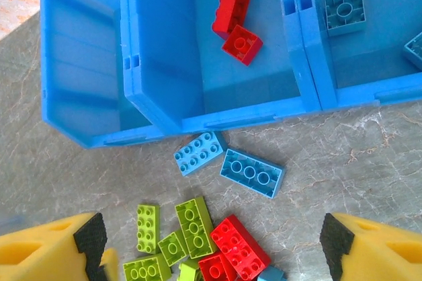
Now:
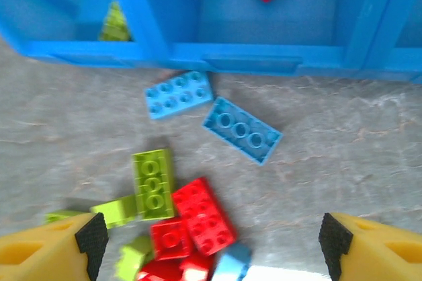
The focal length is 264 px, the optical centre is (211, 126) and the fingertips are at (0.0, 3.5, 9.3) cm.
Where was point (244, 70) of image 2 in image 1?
[241, 124]
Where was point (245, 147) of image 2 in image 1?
[257, 185]
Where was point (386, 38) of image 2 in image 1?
[324, 88]
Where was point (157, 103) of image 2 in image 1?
[184, 163]
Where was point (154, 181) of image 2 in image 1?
[195, 224]
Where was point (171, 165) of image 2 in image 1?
[207, 208]
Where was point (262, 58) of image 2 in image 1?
[247, 117]
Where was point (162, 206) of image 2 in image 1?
[205, 244]
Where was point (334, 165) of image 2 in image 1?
[336, 185]
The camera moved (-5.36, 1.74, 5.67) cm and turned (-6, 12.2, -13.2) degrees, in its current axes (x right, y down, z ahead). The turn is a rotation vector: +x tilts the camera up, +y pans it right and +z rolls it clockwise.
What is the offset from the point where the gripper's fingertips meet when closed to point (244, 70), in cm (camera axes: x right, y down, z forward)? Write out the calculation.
Same point in image 1: (241, 124)
Lens distortion: small
Without the rotation = (241, 124) rotated by (6, -12.2, 13.2) degrees = (188, 97)
Shift in x = 188 - 244 = -56 px
Pixels from centre = 188 - 211 = -23 px
Depth = (focal length × move right - pixels from centre × move ahead) / shift = (264 × (-5.36) - (-23) × 5.67) / (-56) = (-1415.04 - (-130.41)) / (-56) = -1284.63 / (-56) = 22.9 cm
Right of the camera = (x - centre x) × depth / focal length = (244 - 211) × 22.9 / 264 = 2.9 cm
Down from the camera = (y - centre y) × depth / focal length = (70 - 126) × 22.9 / 264 = -4.9 cm
From the fingertips = (right, down, depth) - fingertips = (2.9, -4.9, 22.9) - (0.0, 3.5, 9.3) = (2.9, -8.4, 13.6) cm
If I closed now, would that point be between the fingertips? no
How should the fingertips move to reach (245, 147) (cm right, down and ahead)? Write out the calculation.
Same point in image 1: (257, 185)
Lens distortion: small
Without the rotation = (257, 185) rotated by (6, -12.2, 13.2) degrees = (189, 159)
Shift in x = 189 - 245 = -56 px
Pixels from centre = 189 - 211 = -22 px
Depth = (focal length × move right - pixels from centre × move ahead) / shift = (264 × (-5.36) - (-22) × 5.67) / (-56) = (-1415.04 - (-124.74)) / (-56) = -1290.3 / (-56) = 23.0 cm
Right of the camera = (x - centre x) × depth / focal length = (245 - 211) × 23.0 / 264 = 3.0 cm
Down from the camera = (y - centre y) × depth / focal length = (147 - 126) × 23.0 / 264 = 1.8 cm
From the fingertips = (right, down, depth) - fingertips = (3.0, 1.8, 23.0) - (0.0, 3.5, 9.3) = (3.0, -1.7, 13.7) cm
If I closed now, would that point be between the fingertips? no
